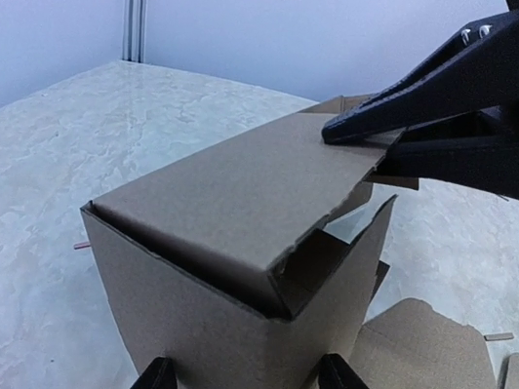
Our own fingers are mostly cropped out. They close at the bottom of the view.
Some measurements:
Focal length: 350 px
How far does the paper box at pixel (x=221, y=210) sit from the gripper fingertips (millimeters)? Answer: 53 millimeters.
